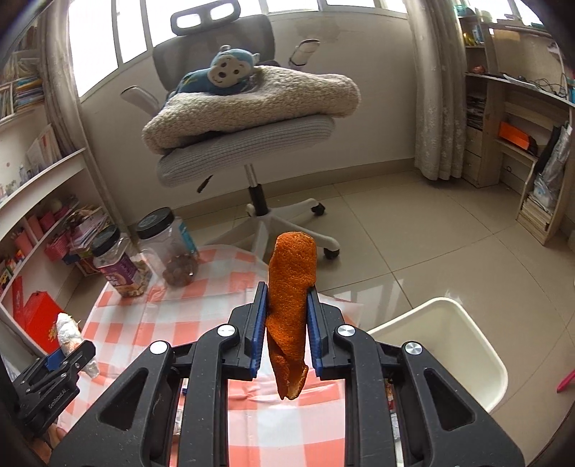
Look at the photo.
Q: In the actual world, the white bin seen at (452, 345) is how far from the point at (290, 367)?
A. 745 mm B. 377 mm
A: B
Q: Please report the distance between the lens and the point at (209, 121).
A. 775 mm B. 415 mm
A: B
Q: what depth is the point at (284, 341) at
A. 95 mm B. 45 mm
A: A
